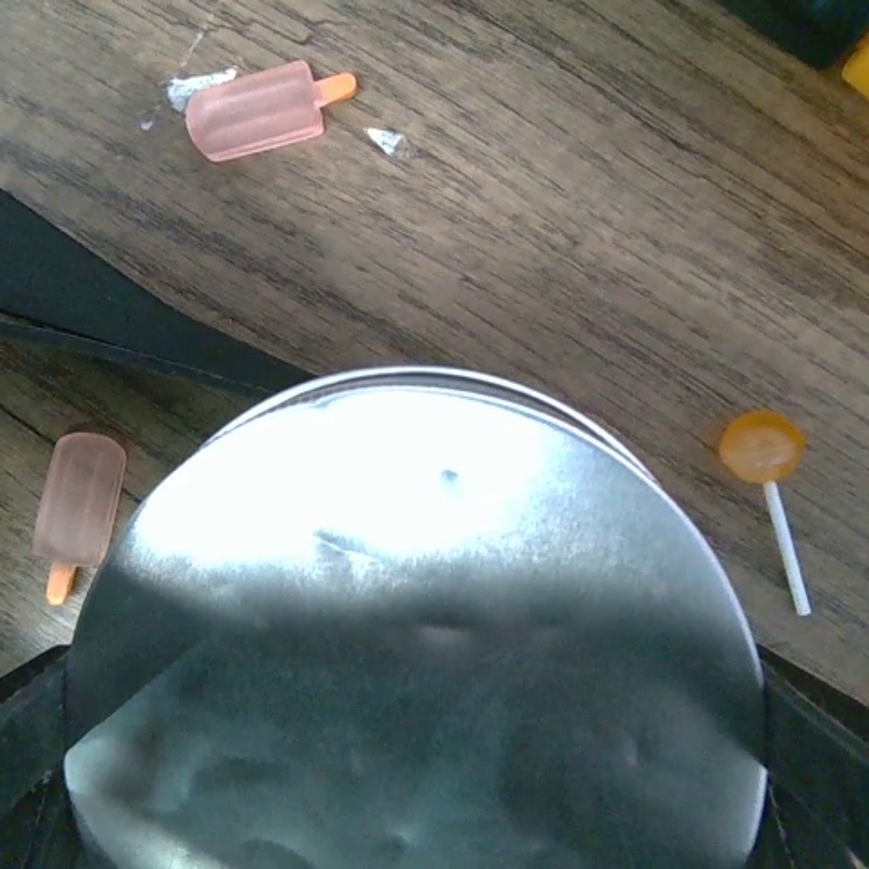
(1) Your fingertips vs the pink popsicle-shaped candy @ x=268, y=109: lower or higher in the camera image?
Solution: lower
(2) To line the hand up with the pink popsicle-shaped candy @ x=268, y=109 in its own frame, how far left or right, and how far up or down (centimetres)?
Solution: left by 2.8 cm, up by 7.1 cm
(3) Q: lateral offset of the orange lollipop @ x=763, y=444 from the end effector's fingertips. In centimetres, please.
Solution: right by 6.9 cm
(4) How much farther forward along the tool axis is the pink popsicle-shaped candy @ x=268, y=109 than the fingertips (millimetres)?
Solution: 86 mm
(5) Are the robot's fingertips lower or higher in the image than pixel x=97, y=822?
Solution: higher
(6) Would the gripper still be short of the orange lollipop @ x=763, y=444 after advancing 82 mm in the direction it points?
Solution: no
